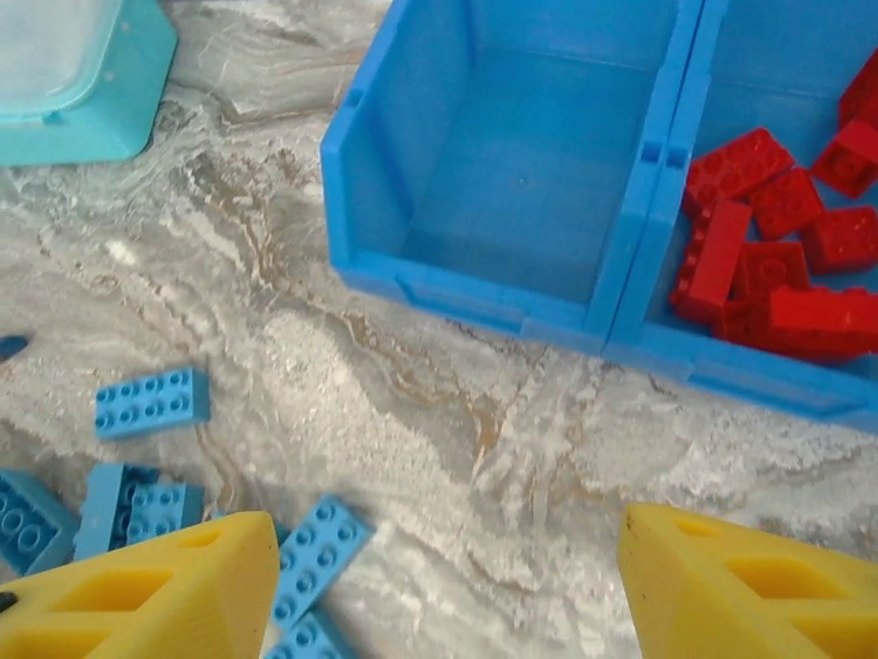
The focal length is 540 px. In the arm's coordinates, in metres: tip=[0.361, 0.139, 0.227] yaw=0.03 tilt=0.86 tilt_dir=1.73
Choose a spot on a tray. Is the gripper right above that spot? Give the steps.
Tray: at (461, 294)
Where the gripper would land: (505, 550)
Offset right in the image ≈ -0.012 m
Offset up in the image ≈ 0.121 m
Image right, in the arm's axes = (cos(yaw), sin(yaw)) = (cos(0.03), sin(0.03)) = (1.000, 0.030)
Image up, in the arm's axes = (-sin(yaw), cos(yaw)) = (-0.030, 1.000)
Move = offset right · image right + offset up · image up = -0.012 · (1.000, 0.030) + 0.121 · (-0.030, 1.000) = (-0.016, 0.121) m
Goal = tip + move = (0.361, 0.139) + (-0.016, 0.121) = (0.345, 0.260) m
Distance to move = √((-0.016)² + 0.121²) = 0.122 m
Lined up (within 0.02 m)? 0.122 ≥ 0.02, so no
